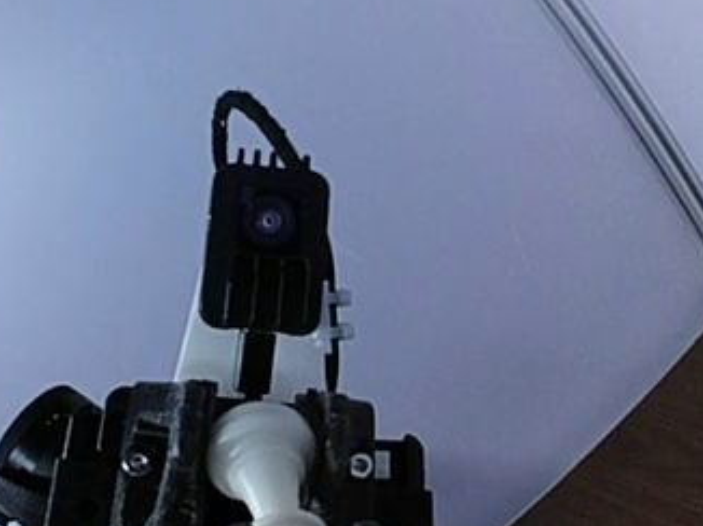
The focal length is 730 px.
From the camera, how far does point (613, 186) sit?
780 millimetres

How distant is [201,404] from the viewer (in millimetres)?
115

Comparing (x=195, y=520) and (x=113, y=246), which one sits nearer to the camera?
(x=195, y=520)

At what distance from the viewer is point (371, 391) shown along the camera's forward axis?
28.16 inches

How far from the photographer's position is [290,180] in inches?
8.52

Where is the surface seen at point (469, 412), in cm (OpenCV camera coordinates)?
(12.1, 15.5, 74.0)

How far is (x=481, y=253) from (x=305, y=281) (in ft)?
1.796

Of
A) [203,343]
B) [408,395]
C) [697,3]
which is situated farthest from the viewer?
[408,395]

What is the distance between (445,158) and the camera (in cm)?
73.2

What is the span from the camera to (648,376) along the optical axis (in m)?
0.792

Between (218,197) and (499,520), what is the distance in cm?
64.4

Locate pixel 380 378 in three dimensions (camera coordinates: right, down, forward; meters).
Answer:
(0.029, 0.113, 0.718)

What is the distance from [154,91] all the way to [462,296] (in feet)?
1.197

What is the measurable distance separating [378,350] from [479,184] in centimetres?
19.6

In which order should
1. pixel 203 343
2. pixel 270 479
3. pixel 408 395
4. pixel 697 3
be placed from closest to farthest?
pixel 270 479 < pixel 203 343 < pixel 697 3 < pixel 408 395

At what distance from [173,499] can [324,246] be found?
0.112 meters

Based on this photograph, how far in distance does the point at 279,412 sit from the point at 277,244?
10.1cm

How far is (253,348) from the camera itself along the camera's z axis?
0.214 metres

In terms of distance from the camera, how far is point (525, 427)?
2.477 ft

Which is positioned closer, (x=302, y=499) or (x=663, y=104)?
(x=302, y=499)

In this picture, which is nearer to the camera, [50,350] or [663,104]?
[50,350]

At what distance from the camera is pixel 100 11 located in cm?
65.1

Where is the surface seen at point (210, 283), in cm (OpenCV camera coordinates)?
(-4.1, 0.6, 21.0)
